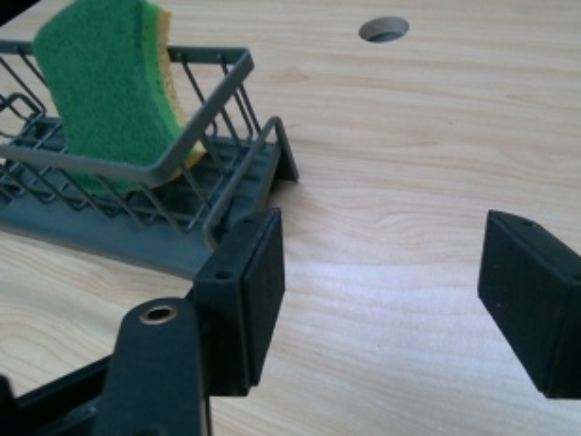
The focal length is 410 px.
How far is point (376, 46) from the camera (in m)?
0.388
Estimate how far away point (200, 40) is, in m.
0.450
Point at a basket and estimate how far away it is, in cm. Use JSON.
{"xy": [155, 227], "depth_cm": 25.6}
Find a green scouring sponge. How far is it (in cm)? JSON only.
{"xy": [102, 42], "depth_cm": 20.9}
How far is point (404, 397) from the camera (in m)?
0.199
